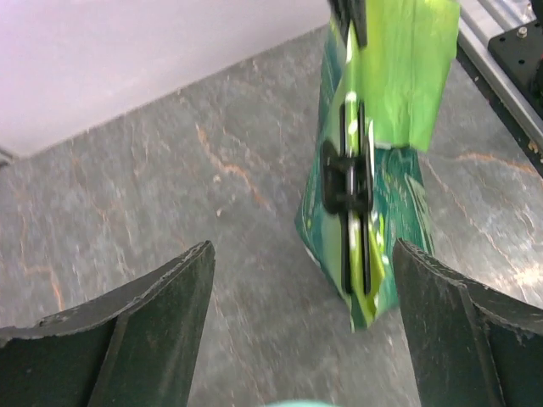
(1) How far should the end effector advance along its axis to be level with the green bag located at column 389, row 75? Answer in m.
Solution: That'd be 0.139 meters.
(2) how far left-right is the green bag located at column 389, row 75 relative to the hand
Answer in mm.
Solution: Maybe 55 millimeters right.
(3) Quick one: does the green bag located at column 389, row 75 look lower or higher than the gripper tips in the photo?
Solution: The green bag located at column 389, row 75 is higher in the photo.
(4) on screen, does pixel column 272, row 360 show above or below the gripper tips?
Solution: In the 2D image, pixel column 272, row 360 is below the gripper tips.
